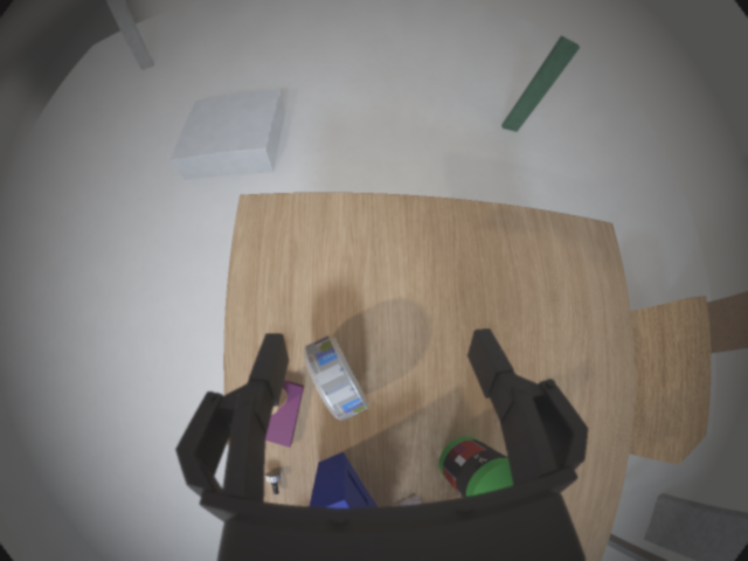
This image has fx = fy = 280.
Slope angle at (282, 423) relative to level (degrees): 0°
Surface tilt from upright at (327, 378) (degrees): 82°
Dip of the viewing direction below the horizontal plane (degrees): 75°
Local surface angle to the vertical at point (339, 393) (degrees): 75°
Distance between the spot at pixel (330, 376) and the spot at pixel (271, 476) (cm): 16.7 cm
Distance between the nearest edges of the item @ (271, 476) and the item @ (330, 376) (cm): 11.4 cm
